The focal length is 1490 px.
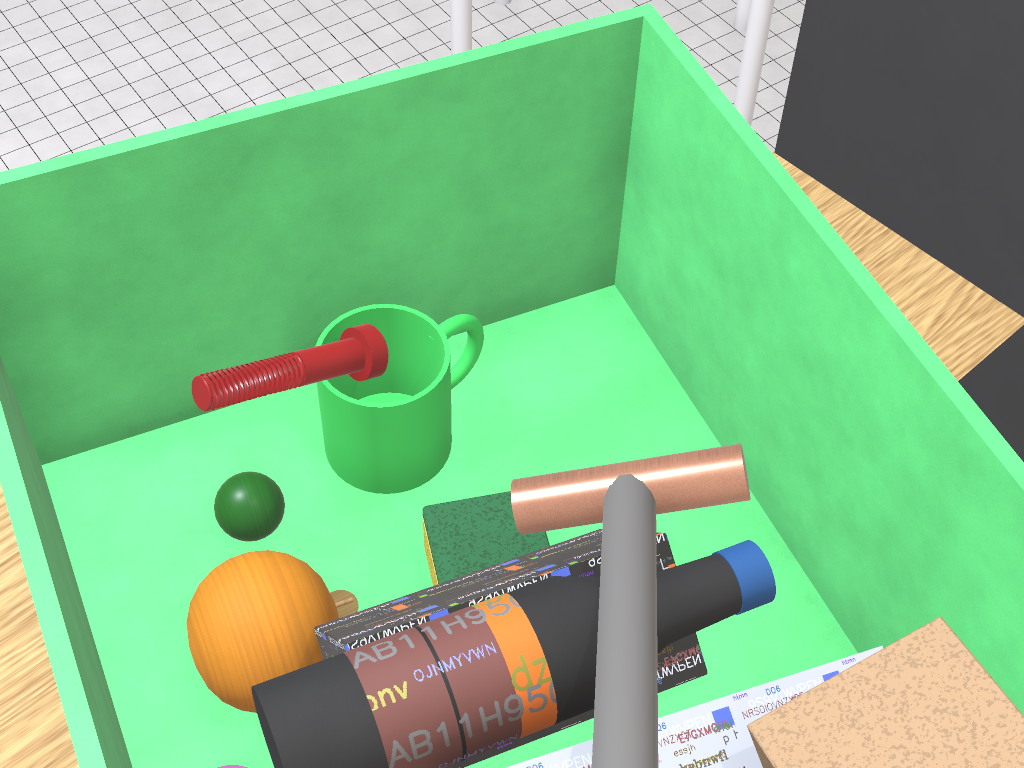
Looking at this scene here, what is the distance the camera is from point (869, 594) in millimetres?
786

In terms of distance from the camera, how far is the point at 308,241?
846mm

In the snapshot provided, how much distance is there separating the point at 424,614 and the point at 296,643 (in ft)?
0.317

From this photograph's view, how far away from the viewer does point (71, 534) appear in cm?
85.9

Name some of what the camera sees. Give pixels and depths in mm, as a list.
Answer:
- mug (402, 428): 836 mm
- hammer (628, 573): 631 mm

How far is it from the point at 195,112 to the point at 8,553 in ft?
4.669

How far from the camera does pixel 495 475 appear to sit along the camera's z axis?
0.892 m

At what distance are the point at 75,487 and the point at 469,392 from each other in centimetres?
24.4

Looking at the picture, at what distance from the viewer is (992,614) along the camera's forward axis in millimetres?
678

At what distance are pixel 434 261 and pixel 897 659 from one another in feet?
1.385

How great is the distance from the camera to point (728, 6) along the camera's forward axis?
236.6 cm

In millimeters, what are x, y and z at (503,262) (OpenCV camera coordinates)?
(-5, -76, 930)

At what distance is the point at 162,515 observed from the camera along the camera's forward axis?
2.850ft

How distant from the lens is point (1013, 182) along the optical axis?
111.7cm

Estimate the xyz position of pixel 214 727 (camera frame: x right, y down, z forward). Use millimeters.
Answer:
(-157, 181, 784)

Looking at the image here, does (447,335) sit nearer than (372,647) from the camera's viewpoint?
No

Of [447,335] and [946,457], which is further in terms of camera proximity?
[447,335]

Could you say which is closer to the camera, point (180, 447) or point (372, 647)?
point (372, 647)
